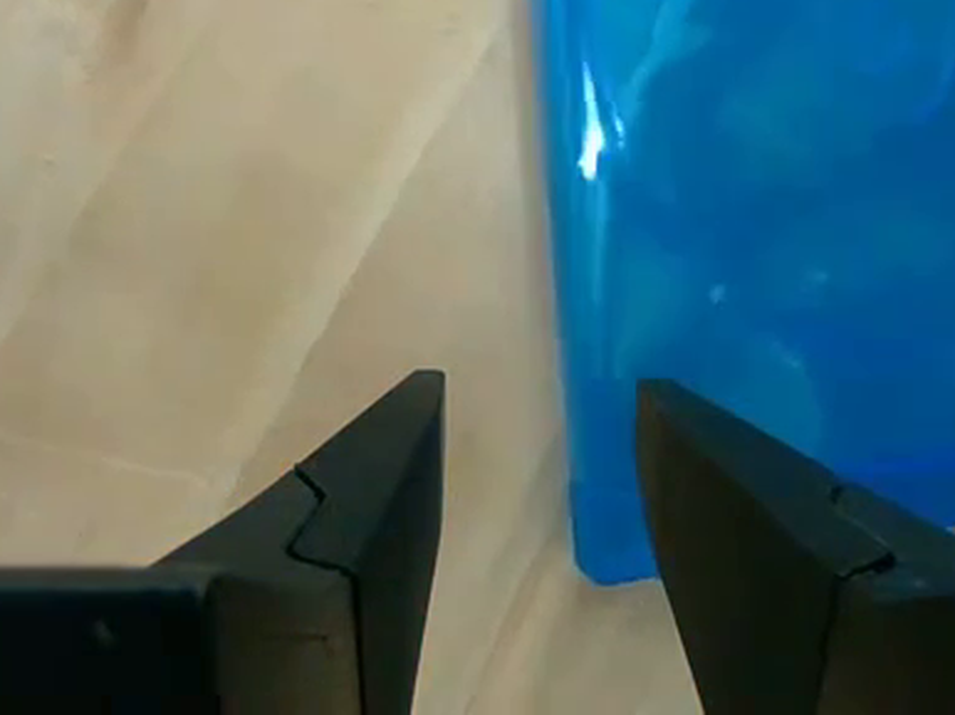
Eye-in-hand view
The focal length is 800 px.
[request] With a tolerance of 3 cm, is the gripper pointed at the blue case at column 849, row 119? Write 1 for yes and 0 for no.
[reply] 0
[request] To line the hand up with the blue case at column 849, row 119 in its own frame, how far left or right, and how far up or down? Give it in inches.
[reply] You'd move 2.4 in to the right and 1.2 in up.
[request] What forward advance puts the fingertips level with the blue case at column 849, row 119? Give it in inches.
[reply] Close to 2.4 in.
